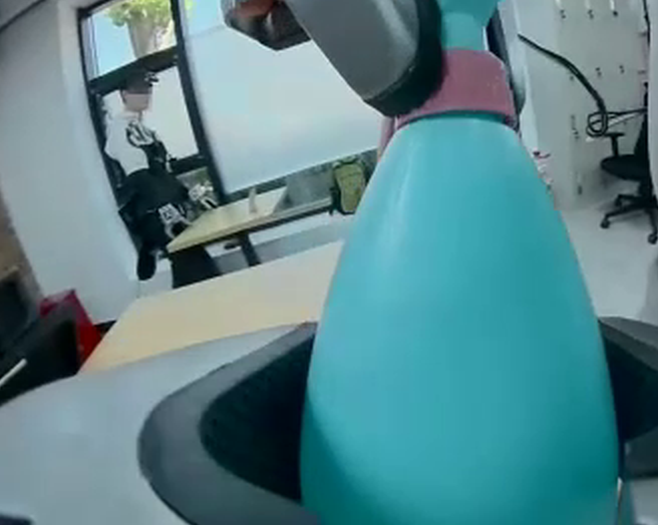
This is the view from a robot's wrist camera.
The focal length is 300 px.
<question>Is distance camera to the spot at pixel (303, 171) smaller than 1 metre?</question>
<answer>No</answer>
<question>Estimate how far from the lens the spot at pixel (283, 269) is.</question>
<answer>0.91 metres</answer>
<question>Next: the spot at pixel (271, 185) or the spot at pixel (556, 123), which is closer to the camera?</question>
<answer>The spot at pixel (556, 123)</answer>
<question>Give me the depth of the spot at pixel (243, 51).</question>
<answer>2.10 metres</answer>
